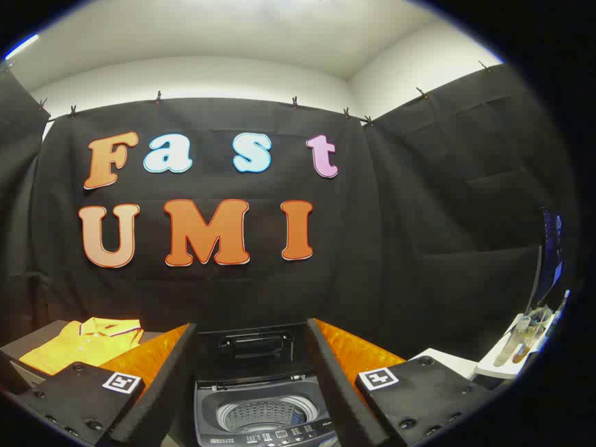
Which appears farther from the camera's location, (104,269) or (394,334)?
(394,334)

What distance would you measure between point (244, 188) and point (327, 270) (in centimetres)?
64.4

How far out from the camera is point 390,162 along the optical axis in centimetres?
127.4

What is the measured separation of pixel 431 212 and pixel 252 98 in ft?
4.641

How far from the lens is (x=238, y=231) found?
3.206 ft

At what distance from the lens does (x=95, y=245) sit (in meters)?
0.687

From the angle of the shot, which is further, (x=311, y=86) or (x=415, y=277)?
(x=311, y=86)

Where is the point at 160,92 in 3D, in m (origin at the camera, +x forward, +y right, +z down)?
(1.032, -0.860, -1.060)

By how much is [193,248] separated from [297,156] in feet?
2.541

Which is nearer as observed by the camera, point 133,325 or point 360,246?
point 133,325

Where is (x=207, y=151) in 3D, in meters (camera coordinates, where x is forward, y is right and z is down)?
(0.986, -0.432, -0.417)

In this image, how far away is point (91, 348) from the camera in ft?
0.798

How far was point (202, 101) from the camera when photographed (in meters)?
1.028

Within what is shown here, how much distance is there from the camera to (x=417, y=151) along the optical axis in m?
1.106

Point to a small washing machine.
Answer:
(261, 423)

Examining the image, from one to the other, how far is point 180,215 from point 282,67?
6.005 feet

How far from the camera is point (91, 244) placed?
2.228ft

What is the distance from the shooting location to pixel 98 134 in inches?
28.59
